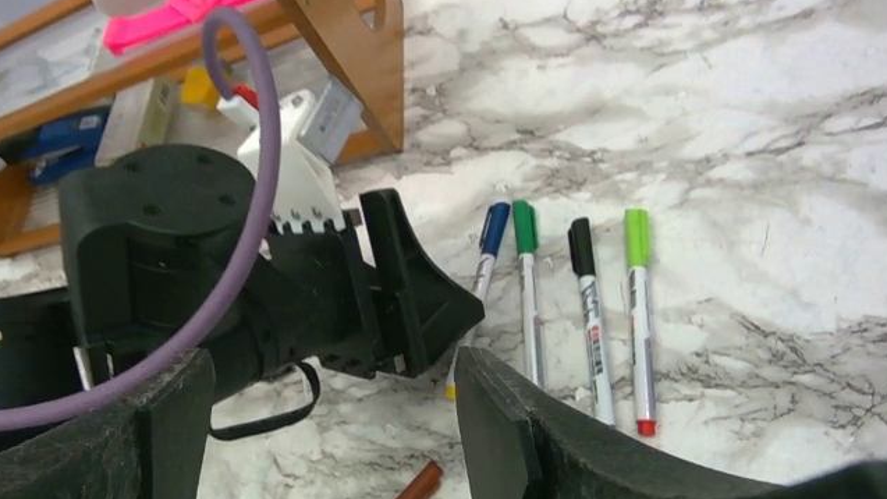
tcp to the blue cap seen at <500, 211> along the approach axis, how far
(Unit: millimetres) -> 223
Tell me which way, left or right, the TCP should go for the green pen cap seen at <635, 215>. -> right
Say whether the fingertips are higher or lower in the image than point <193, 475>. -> higher
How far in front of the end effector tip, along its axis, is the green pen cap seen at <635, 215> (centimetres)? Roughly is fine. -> 19
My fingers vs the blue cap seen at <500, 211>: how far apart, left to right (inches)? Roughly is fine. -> right 4
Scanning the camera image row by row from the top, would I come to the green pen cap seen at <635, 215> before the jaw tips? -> yes
